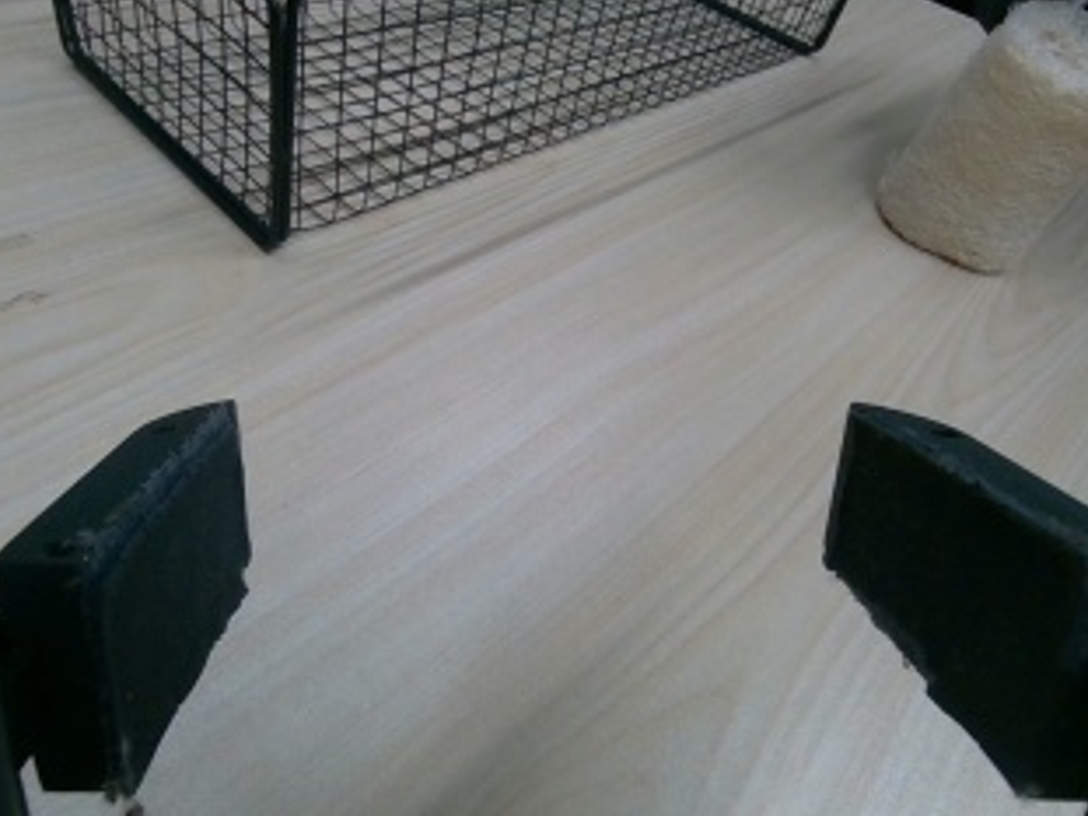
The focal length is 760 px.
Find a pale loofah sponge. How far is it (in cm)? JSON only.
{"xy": [1051, 99], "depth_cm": 26.4}
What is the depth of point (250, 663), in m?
0.157
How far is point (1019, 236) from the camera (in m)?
0.298
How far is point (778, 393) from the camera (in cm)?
23.8
